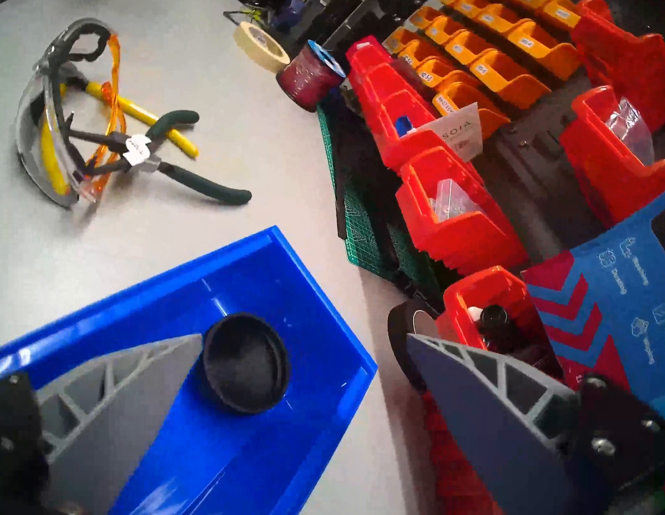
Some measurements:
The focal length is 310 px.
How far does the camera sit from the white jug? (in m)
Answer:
I don't see a white jug.
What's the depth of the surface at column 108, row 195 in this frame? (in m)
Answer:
Approximately 0.188 m.
